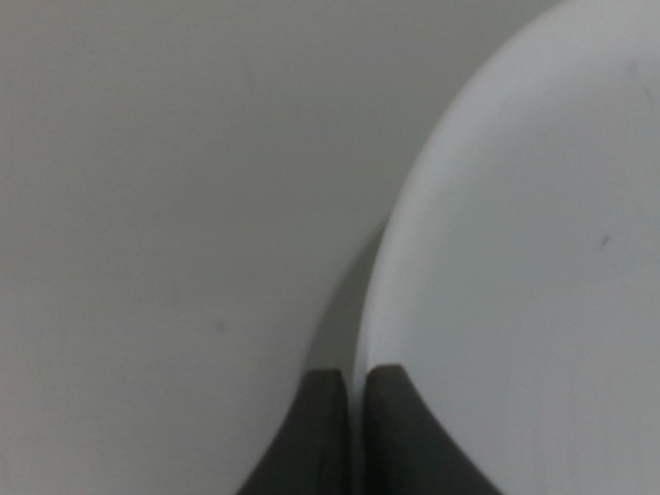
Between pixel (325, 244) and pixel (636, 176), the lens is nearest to pixel (636, 176).
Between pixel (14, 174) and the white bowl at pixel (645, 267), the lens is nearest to the white bowl at pixel (645, 267).
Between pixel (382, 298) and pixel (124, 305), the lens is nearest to pixel (382, 298).
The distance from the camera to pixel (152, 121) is 8 in.
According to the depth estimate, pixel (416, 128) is 8 in from the camera.
